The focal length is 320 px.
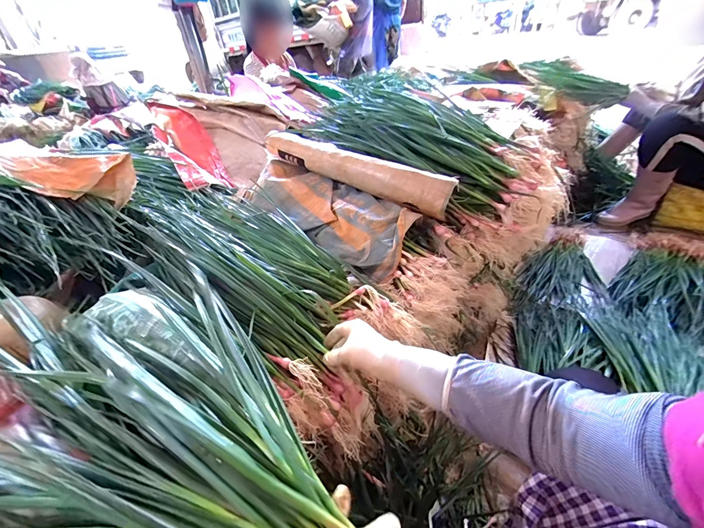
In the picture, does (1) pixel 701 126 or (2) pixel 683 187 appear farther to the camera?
(2) pixel 683 187

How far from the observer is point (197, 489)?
0.282m

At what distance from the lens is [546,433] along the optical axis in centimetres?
31.3

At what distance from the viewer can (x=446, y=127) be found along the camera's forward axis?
728mm

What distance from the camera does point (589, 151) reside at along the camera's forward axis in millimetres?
1717

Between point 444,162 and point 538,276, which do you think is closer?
point 444,162

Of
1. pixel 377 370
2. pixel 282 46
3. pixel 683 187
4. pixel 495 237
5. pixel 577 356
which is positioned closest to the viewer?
pixel 377 370

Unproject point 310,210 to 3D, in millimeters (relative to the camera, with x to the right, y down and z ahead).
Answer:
(-89, -115, 684)

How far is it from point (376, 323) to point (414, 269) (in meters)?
0.135

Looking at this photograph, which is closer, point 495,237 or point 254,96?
point 495,237

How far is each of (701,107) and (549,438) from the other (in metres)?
1.769

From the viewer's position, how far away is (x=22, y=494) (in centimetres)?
28.8

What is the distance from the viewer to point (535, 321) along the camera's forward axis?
109.5 centimetres

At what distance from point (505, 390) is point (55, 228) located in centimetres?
77.2

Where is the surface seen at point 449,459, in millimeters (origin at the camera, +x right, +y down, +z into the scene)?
(231, 464, 758)

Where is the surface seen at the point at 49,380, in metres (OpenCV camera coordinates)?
(-0.344, 0.132, 0.364)

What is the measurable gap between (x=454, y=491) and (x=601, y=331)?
2.019ft

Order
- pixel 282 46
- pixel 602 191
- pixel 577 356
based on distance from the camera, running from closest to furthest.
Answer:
pixel 577 356 → pixel 602 191 → pixel 282 46

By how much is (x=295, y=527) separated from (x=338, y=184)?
0.619m

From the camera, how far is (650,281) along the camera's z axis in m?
1.136

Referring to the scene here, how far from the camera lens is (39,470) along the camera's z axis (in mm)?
292

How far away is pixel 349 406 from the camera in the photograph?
50.1 centimetres

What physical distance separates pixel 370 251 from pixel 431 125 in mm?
345
